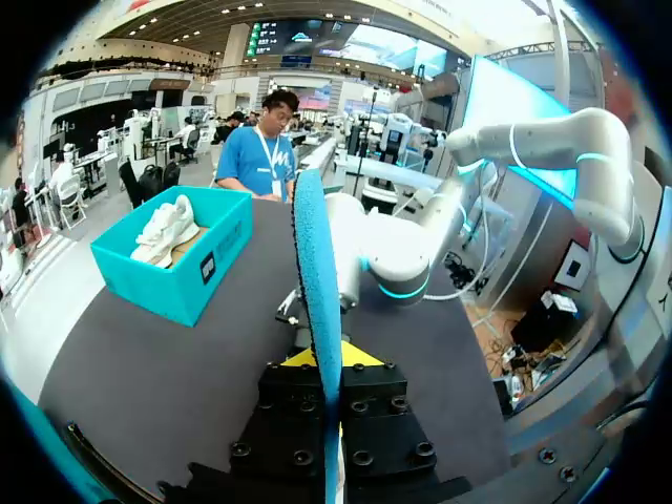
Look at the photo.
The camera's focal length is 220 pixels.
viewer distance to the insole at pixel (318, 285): 0.068 m
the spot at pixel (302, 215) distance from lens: 0.066 m
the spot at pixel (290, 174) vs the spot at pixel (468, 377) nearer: the spot at pixel (468, 377)
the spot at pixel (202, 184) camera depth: 3.003 m
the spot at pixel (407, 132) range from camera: 2.290 m
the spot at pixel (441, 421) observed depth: 0.279 m
